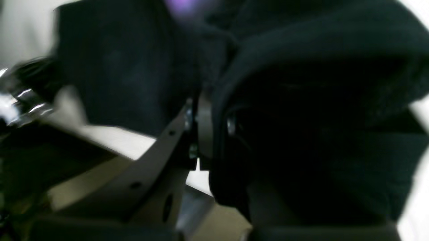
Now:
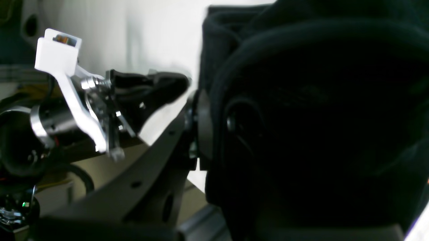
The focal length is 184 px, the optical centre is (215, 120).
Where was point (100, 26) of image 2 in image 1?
[20, 36]
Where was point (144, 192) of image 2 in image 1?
on the gripper
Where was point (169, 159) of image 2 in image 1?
on the gripper
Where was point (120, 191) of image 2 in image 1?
on the gripper
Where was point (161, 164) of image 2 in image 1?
on the gripper
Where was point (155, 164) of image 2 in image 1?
on the gripper
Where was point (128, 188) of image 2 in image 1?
on the gripper
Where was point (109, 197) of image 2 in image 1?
on the gripper
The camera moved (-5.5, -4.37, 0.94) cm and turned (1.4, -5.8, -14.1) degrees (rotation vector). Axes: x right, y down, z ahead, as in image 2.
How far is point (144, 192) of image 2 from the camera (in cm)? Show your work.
In image 1: it moves with the camera, so can't triangulate
Estimated depth ~ 5.3 cm
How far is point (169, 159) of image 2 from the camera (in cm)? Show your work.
In image 1: it moves with the camera, so can't triangulate
Estimated depth ~ 6.9 cm
